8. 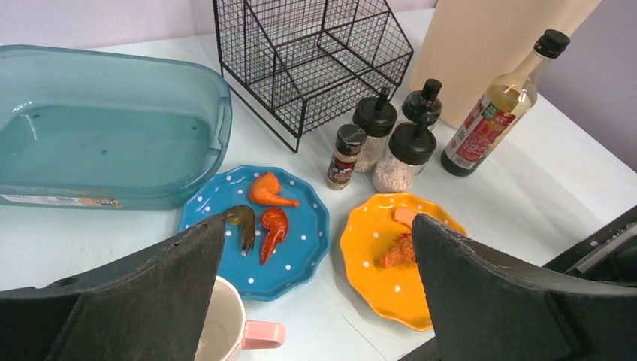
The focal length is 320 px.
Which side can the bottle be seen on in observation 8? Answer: Right
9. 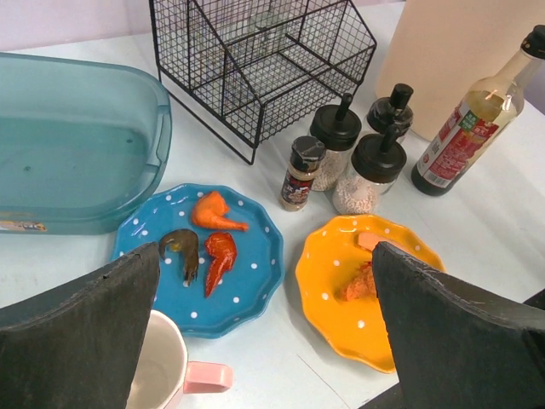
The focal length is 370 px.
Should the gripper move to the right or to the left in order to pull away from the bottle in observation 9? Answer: Left
